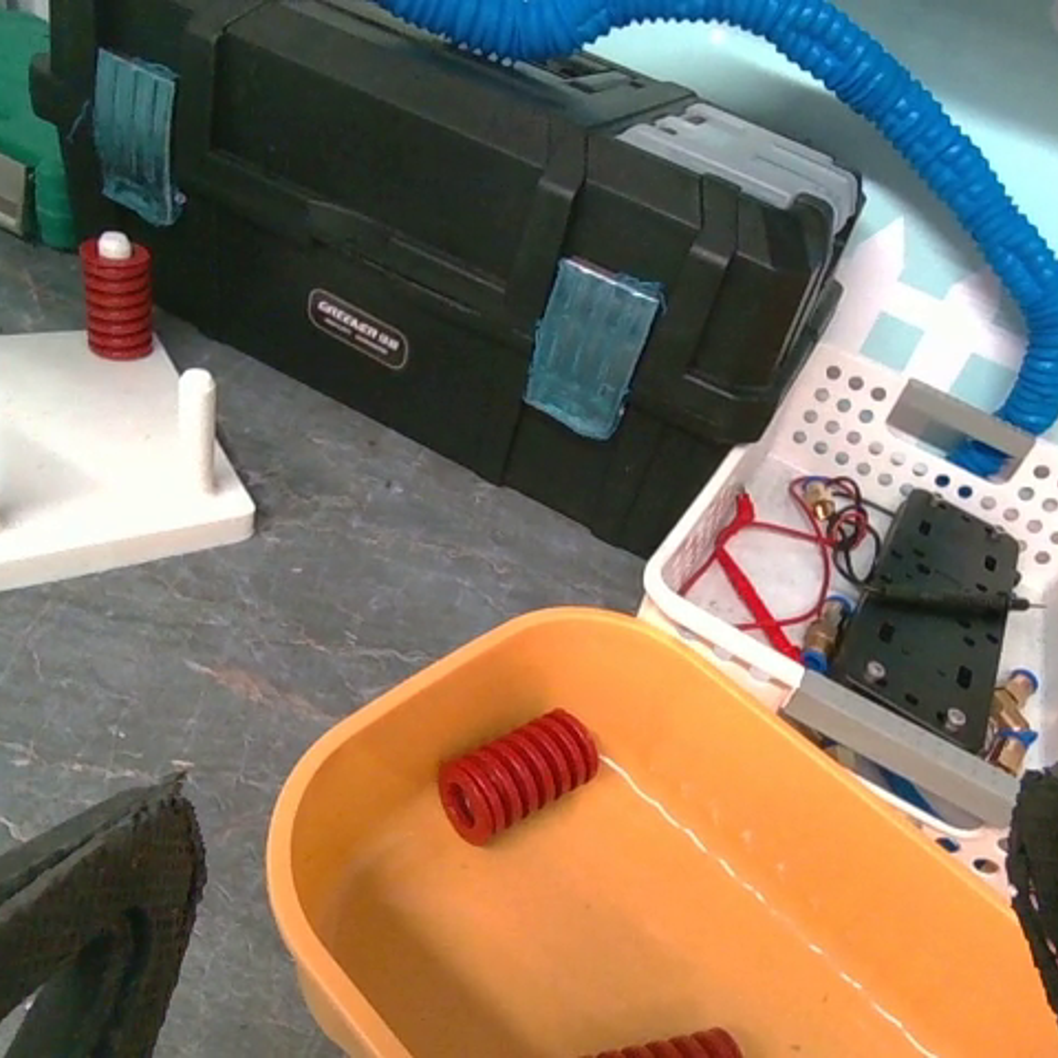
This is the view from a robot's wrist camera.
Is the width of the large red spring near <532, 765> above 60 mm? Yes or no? No
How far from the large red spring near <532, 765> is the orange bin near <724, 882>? 82 mm
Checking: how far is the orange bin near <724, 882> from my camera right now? 304 mm
